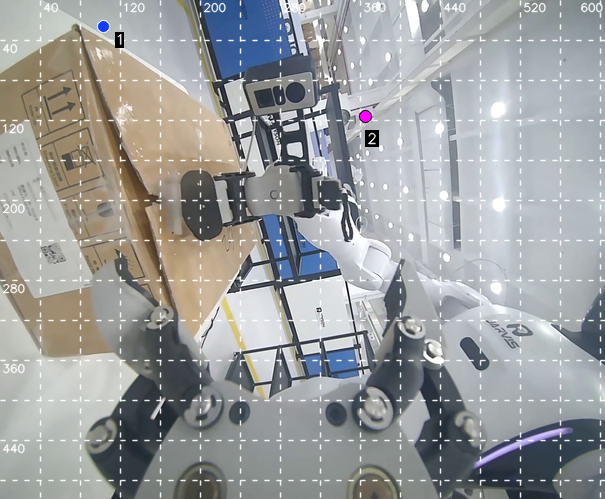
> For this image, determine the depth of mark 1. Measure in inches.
42.3 inches
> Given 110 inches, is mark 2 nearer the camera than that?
no
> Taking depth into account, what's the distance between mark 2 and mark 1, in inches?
210.9 inches
